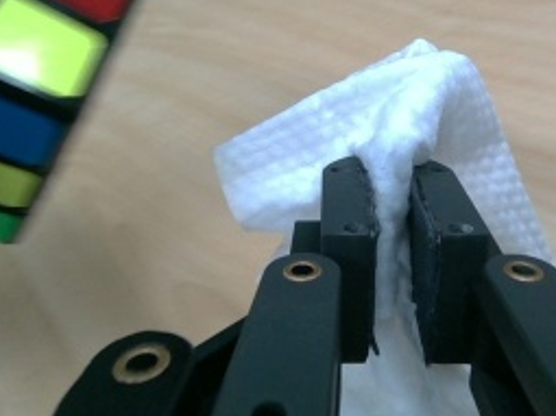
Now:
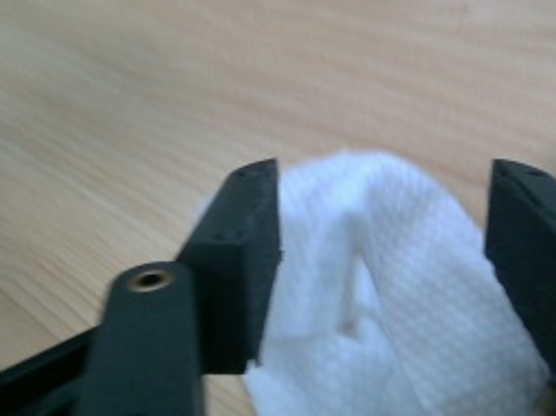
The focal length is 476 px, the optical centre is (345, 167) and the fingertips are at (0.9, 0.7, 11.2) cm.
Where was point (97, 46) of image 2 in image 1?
[280, 76]
